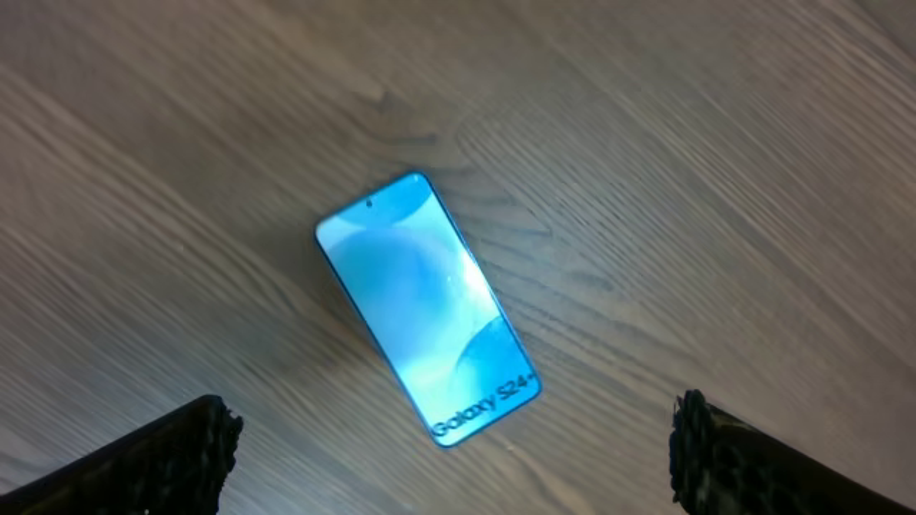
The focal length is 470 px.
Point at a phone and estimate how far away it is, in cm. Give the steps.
Position in the image: (392, 245)
Edges: (365, 197), (494, 421)
Span in pixels = √((494 - 365)² + (421 - 197)²) = 258 px
Physical span ≈ 15.7 cm
Distance = focal length × physical span / span in pixels = 470 × 15.7 / 258 = 28.6 cm
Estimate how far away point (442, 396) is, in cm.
28.3
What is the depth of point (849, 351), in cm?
32.6
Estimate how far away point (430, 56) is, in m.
0.280
